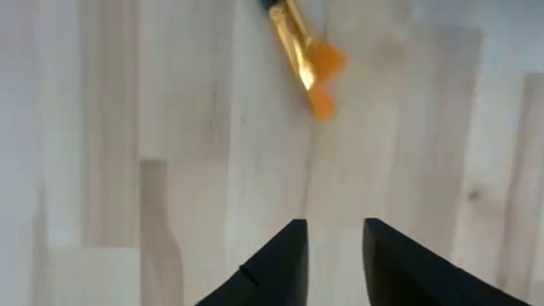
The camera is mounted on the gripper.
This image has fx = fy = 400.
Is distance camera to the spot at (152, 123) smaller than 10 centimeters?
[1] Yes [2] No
2
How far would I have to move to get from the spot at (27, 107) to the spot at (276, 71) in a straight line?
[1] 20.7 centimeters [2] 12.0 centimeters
2
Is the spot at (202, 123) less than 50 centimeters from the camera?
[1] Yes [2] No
1
